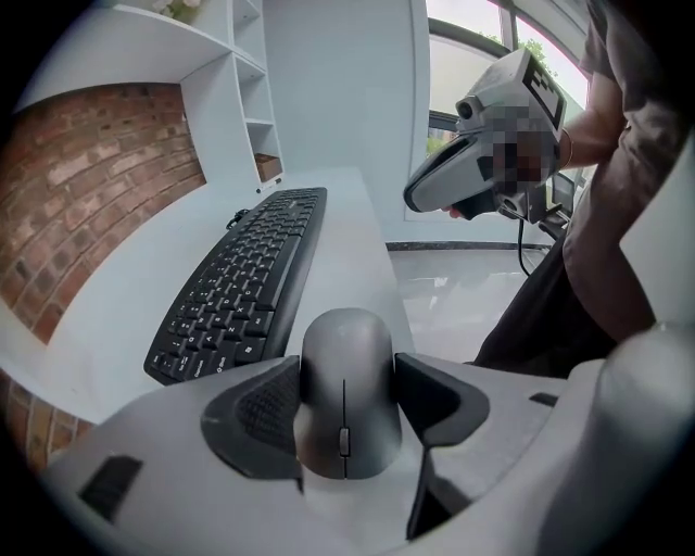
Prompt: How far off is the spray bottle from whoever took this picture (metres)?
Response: No spray bottle in view, so I can't say.

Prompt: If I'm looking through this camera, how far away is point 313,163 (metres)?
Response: 0.85 meters

